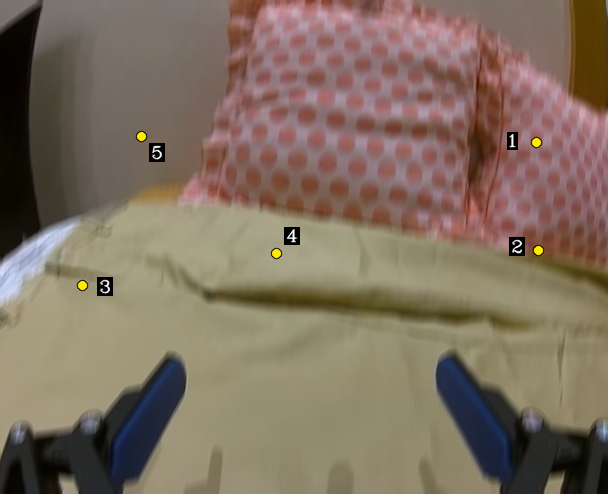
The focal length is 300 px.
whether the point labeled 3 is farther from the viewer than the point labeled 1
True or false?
False
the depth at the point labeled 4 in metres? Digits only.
0.313
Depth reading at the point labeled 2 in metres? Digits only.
0.434
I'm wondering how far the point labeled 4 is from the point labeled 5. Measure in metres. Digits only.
0.516
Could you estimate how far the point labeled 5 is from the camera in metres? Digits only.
0.591
